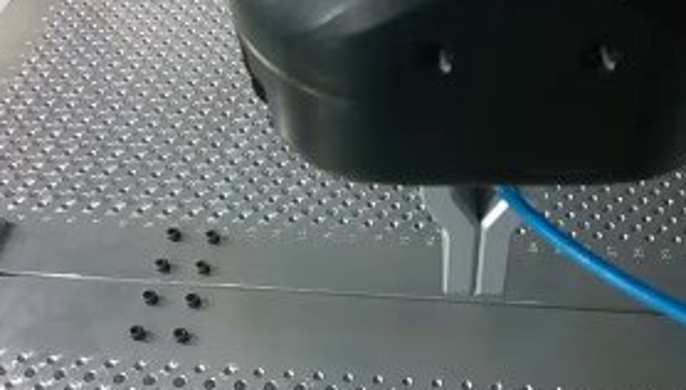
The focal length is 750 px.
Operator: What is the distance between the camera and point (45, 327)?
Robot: 21.2 inches.
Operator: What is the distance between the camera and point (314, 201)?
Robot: 24.0 inches.
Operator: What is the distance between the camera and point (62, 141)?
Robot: 26.6 inches.
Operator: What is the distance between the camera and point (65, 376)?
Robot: 20.1 inches.
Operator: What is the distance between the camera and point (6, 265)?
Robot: 22.9 inches.
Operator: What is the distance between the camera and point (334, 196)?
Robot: 24.2 inches.
